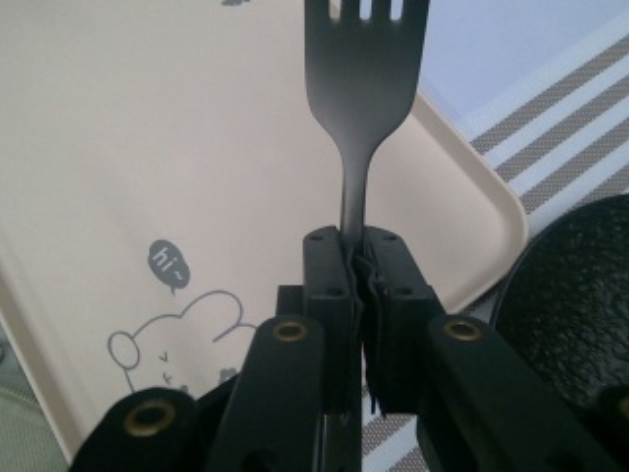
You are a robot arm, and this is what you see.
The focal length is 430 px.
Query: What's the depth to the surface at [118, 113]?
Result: 10.7 in
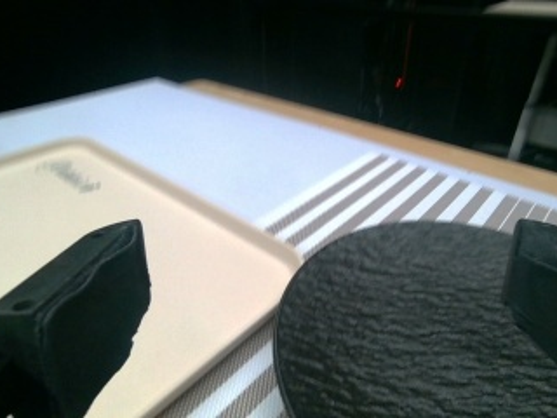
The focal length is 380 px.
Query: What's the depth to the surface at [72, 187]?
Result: 15.0 in
